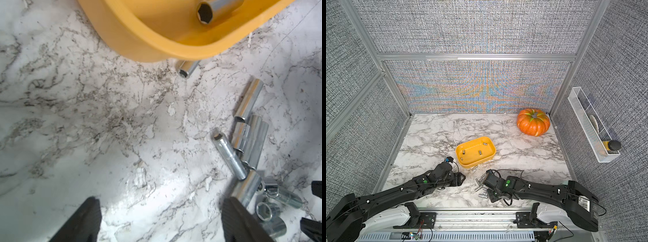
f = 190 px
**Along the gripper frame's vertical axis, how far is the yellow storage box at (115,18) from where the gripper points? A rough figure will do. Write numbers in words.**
up: three inches

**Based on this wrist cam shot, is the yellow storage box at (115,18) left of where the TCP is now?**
yes

